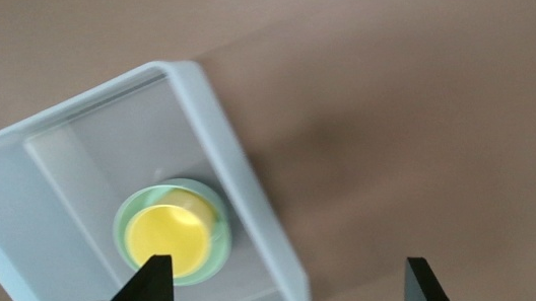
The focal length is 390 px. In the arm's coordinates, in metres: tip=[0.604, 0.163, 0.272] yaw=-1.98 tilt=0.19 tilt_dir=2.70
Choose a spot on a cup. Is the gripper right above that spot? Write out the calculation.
Cup: at (169, 238)
Going straight down, the gripper lands at: (307, 102)
Offset right in the image ≈ -0.134 m
Offset up in the image ≈ -0.111 m
Image right, in the arm's axes = (cos(yaw), sin(yaw)) = (cos(-1.98), sin(-1.98)) = (-0.398, -0.917)
Image up, in the arm's axes = (-sin(yaw), cos(yaw)) = (0.917, -0.398)
Move = offset right × image right + offset up × image up = -0.134 × (-0.398, -0.917) + (-0.111) × (0.917, -0.398) = (-0.048, 0.167) m
New position = tip + move = (0.604, 0.163) + (-0.048, 0.167) = (0.556, 0.330) m
Distance to move = √((-0.048)² + 0.167²) = 0.174 m
Lined up (within 0.02 m)? 0.174 ≥ 0.02, so no
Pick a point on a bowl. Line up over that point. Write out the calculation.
Bowl: at (222, 230)
Going straight down, the gripper lands at: (307, 102)
Offset right in the image ≈ -0.093 m
Offset up in the image ≈ -0.128 m
Image right, in the arm's axes = (cos(yaw), sin(yaw)) = (cos(-1.98), sin(-1.98)) = (-0.398, -0.917)
Image up, in the arm's axes = (-sin(yaw), cos(yaw)) = (0.917, -0.398)
Move = offset right × image right + offset up × image up = -0.093 × (-0.398, -0.917) + (-0.128) × (0.917, -0.398) = (-0.080, 0.136) m
New position = tip + move = (0.604, 0.163) + (-0.080, 0.136) = (0.524, 0.299) m
Distance to move = √((-0.080)² + 0.136²) = 0.158 m
Already lined up (within 0.02 m)? 0.158 ≥ 0.02, so no
